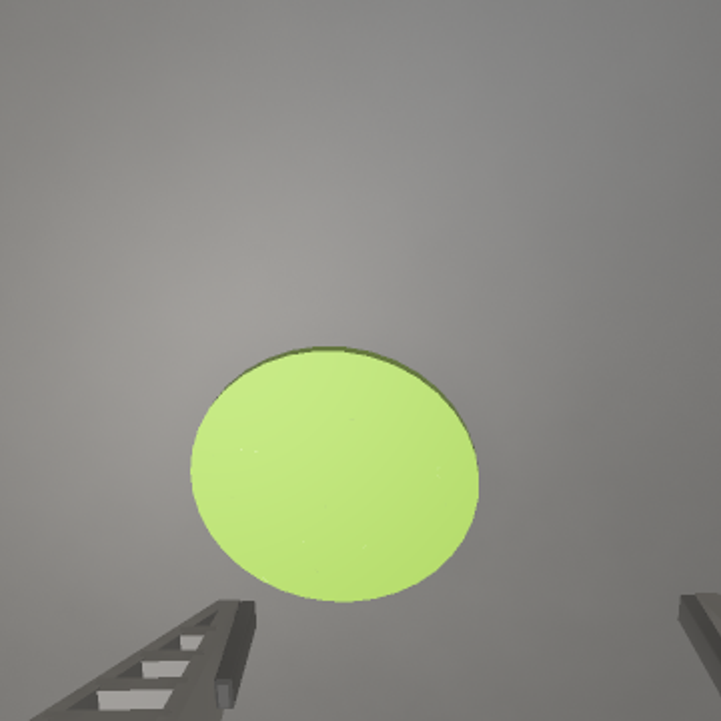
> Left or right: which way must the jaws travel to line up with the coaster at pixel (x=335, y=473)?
left
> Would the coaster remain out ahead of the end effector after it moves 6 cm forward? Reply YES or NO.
YES
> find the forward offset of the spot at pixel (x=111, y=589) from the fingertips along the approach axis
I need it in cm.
13.8 cm
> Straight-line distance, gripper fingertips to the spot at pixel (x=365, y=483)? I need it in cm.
13.1 cm
